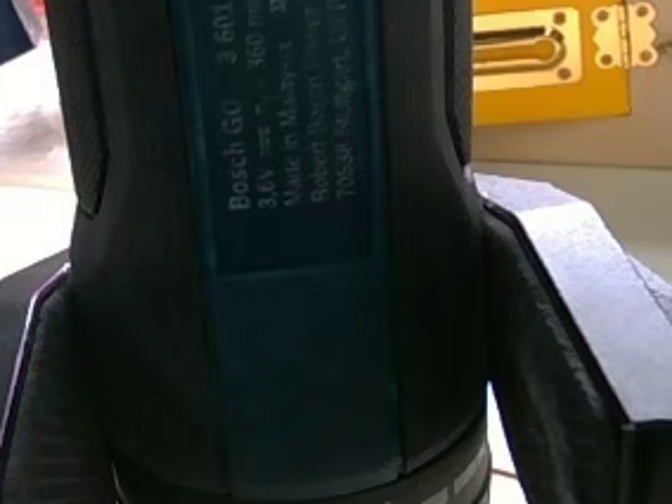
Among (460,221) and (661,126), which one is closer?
(460,221)

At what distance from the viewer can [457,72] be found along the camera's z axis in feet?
0.24

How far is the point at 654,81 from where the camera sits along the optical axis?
32.5 cm

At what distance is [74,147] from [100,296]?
0.041 ft

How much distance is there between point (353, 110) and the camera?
69 mm

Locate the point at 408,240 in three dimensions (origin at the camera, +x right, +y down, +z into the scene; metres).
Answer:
(0.005, -0.001, 0.074)

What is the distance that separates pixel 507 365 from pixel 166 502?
0.03 metres

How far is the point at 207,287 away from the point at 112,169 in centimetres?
1.2

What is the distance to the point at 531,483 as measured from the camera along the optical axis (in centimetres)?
8.1

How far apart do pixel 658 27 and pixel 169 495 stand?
0.28 m

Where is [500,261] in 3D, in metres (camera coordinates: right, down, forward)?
(0.013, 0.001, 0.080)

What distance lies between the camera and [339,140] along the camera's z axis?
0.07 meters

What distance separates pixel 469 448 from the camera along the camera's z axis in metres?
0.09

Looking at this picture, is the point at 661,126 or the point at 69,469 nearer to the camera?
the point at 69,469

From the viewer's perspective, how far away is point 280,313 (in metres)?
0.07

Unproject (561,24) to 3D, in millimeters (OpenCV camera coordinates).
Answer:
(75, -77, 324)

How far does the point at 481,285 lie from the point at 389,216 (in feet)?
0.04

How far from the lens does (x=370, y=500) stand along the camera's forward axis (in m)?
0.08

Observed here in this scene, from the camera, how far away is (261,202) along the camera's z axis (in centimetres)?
7.0

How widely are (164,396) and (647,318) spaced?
0.04 m

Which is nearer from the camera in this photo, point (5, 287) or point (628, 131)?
point (5, 287)
